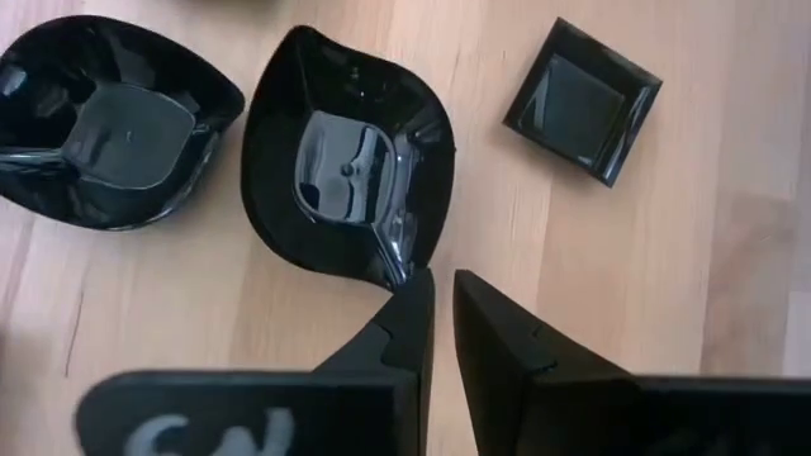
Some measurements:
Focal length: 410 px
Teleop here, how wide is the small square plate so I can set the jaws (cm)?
Measured across, the small square plate comes to 6.1 centimeters.

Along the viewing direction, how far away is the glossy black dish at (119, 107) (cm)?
In camera coordinates, the glossy black dish at (119, 107) has a depth of 18.4 centimeters.

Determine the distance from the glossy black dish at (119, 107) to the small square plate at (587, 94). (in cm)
A straight line from the glossy black dish at (119, 107) to the small square plate at (587, 94) would be 22.2 centimeters long.

